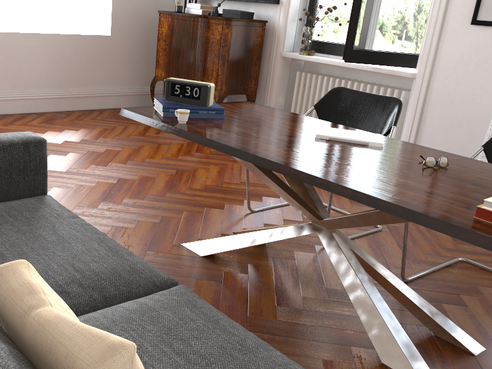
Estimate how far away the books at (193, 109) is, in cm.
321.8
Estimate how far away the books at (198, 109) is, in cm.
321.2
